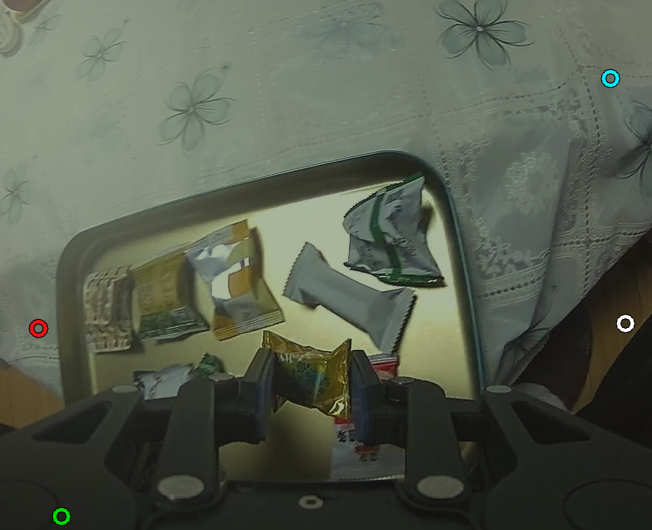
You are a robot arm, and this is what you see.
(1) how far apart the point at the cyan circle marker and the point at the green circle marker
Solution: roughly 36.7 centimetres
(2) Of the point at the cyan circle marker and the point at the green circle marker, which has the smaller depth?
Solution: The point at the green circle marker is closer to the camera.
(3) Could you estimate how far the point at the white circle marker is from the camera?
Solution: Estimated at 48.7 centimetres.
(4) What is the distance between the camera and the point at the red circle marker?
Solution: 42.7 centimetres.
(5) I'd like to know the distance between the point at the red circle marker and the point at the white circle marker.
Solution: My estimate is 72.9 centimetres.
